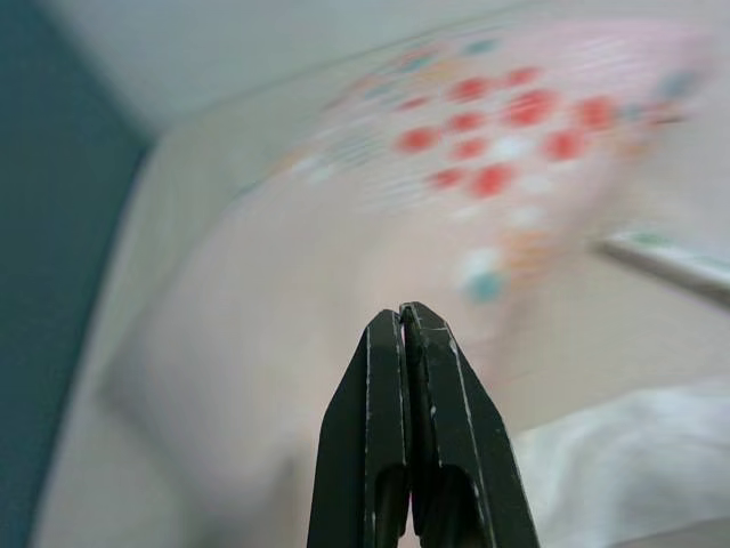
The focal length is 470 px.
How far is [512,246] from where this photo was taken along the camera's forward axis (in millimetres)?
362

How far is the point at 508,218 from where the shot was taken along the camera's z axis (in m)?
0.365

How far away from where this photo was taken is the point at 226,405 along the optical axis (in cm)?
33.0

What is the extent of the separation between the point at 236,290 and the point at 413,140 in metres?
0.200

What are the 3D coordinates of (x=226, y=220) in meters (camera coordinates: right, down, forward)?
(-0.138, -0.053, 0.458)

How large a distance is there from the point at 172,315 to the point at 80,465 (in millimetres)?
227

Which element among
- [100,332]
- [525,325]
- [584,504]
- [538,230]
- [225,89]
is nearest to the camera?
[584,504]

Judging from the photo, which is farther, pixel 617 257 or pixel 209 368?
pixel 617 257

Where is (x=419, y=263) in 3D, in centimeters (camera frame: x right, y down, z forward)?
(3.8, -0.9, 34.6)

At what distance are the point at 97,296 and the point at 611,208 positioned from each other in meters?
0.641

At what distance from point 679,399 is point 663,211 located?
0.185 metres

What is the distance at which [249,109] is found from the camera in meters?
0.842

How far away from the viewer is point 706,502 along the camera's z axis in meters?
0.310

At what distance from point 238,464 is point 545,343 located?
0.868ft

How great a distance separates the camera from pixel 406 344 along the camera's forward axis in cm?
9.1

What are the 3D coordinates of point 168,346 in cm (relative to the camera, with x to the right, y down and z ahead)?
(-16.5, 6.0, 38.7)

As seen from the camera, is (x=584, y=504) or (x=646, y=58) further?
(x=646, y=58)

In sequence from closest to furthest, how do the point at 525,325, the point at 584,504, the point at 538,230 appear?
the point at 584,504 < the point at 538,230 < the point at 525,325

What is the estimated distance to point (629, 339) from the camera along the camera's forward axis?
384mm

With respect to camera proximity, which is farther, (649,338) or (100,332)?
(100,332)

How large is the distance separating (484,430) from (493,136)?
1.204 feet

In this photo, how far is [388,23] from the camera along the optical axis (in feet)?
2.729

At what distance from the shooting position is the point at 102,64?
80.5 centimetres
